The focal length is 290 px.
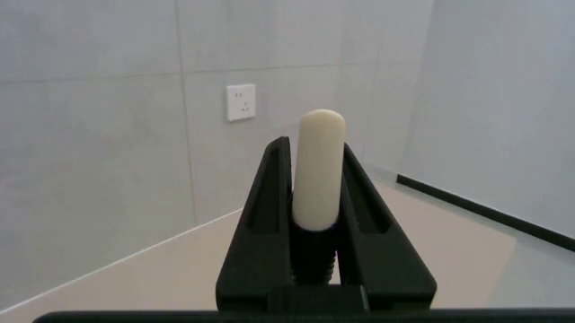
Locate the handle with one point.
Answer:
(320,166)

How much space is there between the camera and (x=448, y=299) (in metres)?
0.62

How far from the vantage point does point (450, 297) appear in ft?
2.06
